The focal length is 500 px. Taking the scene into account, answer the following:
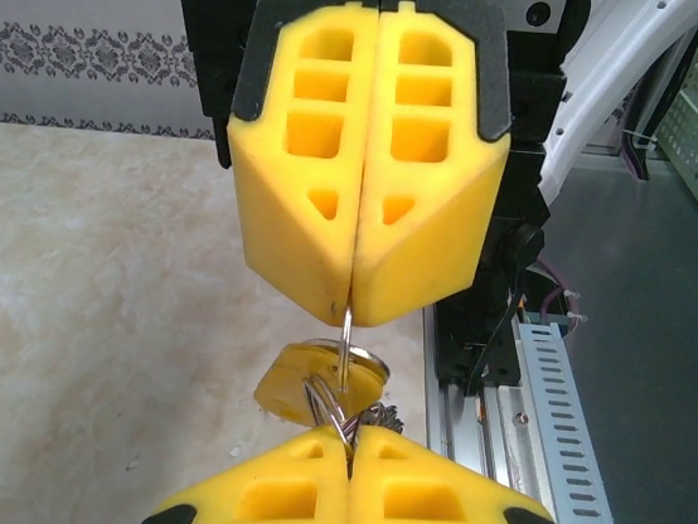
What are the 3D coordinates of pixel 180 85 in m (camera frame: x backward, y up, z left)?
(-0.695, 0.248, 0.236)

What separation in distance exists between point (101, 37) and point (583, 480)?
74.5cm

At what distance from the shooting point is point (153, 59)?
2.208 ft

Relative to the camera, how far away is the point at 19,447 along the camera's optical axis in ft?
1.172

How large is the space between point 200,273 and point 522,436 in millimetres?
328

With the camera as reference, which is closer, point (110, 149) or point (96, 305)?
point (96, 305)

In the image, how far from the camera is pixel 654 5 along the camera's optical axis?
0.352m

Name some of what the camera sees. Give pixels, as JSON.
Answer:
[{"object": "thin metal strip", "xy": [347, 339]}, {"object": "yellow-headed key", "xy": [294, 389]}]

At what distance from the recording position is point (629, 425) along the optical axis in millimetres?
398

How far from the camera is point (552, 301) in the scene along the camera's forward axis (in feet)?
1.609

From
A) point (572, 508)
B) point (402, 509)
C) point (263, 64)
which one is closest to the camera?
point (402, 509)

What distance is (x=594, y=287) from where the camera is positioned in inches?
19.94

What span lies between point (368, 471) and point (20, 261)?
1.757 feet

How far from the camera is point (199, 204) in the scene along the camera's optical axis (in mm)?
570

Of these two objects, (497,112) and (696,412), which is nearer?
(497,112)

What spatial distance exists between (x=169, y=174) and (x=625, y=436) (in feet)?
1.811

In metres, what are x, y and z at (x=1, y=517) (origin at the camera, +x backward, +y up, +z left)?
(-0.324, -0.171, 0.233)

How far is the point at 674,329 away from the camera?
47.2 cm
